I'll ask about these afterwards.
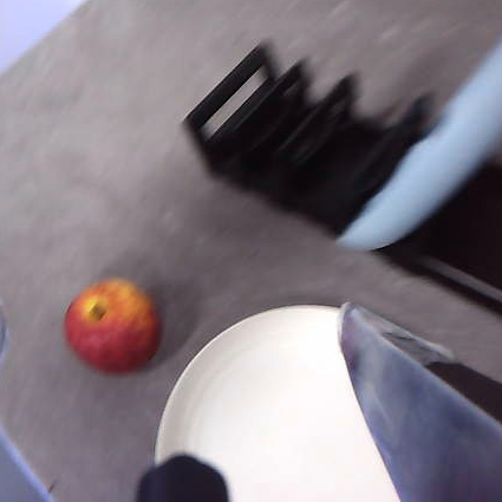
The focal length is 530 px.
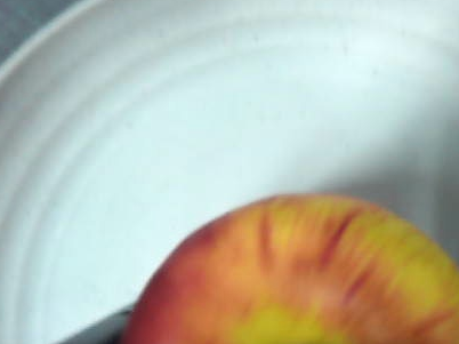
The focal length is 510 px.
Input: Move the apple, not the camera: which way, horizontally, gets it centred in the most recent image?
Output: Left.
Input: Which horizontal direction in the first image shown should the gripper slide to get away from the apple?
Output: Right.
